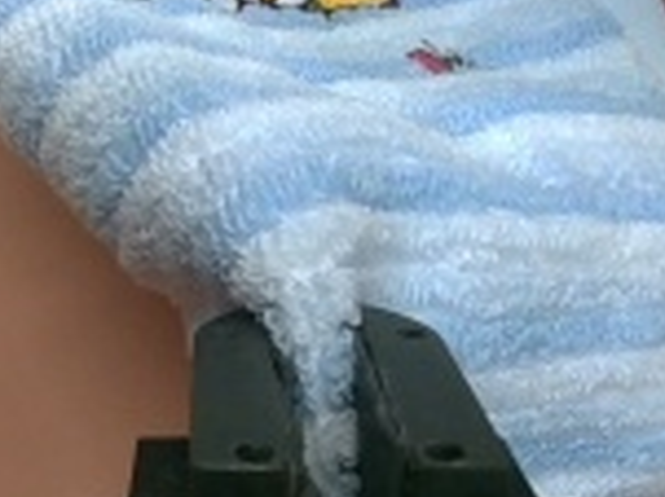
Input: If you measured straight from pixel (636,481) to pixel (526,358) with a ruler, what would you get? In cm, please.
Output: 2.2 cm
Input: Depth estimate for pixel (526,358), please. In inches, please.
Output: 4.9 in
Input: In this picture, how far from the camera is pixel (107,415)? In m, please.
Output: 0.187 m
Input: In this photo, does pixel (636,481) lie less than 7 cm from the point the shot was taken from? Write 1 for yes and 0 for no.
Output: 0
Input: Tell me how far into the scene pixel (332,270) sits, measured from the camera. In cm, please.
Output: 10.6 cm
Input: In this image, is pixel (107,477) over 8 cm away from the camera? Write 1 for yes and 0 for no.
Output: 1
